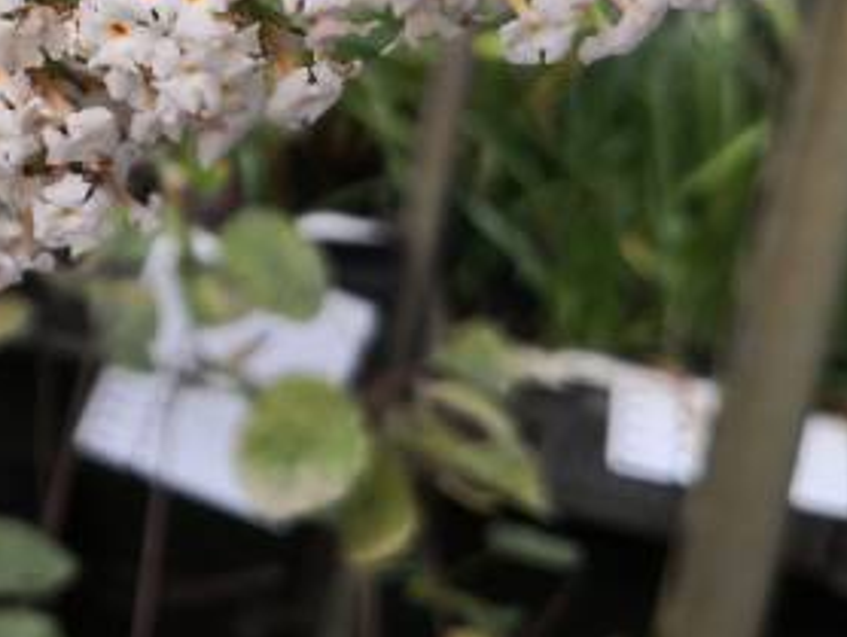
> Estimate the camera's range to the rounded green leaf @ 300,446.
0.461 metres
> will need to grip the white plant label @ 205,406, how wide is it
0.059 metres
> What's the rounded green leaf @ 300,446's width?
0.024 metres
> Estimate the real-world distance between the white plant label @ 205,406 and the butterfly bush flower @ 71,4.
0.251 metres
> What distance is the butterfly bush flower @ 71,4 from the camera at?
0.305 metres
